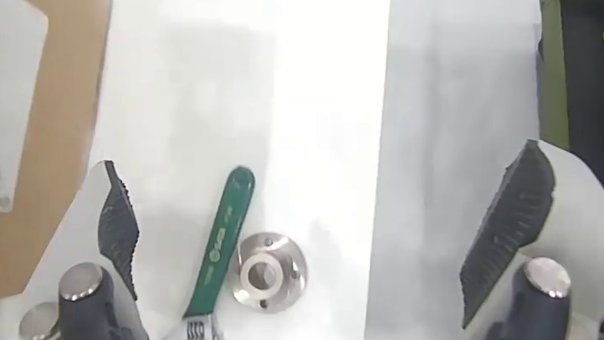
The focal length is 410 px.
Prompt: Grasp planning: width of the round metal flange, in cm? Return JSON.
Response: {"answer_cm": 5.6}

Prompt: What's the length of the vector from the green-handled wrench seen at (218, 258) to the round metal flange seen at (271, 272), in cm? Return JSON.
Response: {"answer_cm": 3.9}

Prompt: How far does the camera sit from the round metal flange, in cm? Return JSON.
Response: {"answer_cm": 28.8}

